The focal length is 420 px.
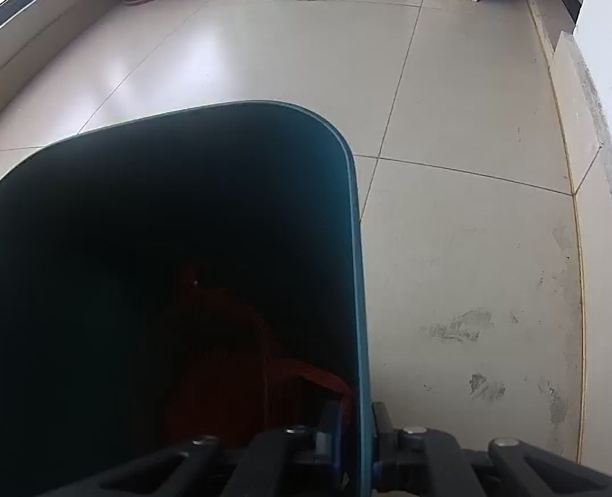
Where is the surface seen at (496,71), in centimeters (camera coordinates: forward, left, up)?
(69.4, -34.4, 34.8)

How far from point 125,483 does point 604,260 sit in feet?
1.549

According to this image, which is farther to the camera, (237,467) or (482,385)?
(482,385)

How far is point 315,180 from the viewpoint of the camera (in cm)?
18.3

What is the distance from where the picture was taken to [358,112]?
2.094ft

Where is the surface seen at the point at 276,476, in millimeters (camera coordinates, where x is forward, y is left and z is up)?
(68, 6, -41)

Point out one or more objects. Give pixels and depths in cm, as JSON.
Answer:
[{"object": "teal bin", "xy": [148, 288], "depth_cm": 27.0}]

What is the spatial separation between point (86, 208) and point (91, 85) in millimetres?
828

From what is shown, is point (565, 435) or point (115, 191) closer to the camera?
point (115, 191)

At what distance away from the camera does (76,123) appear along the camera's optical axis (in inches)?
29.87

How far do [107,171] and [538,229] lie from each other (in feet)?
1.565

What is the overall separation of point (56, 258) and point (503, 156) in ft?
1.844

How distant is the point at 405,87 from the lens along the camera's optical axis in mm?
672

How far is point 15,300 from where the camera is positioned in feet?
0.639

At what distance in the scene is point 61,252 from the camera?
22.2cm

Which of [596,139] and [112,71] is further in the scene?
[112,71]

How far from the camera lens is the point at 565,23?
775 mm

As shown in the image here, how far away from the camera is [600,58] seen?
47.3 centimetres
